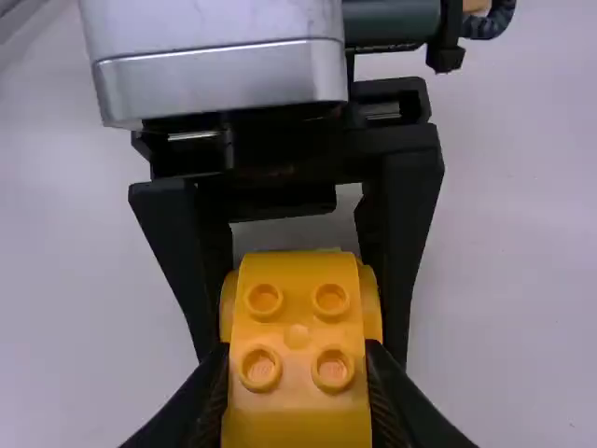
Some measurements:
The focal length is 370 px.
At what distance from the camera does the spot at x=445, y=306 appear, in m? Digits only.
0.154

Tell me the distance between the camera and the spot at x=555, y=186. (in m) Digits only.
0.193

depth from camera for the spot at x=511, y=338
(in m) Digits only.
0.144

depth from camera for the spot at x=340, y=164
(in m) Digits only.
0.116

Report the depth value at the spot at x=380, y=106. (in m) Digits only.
0.121

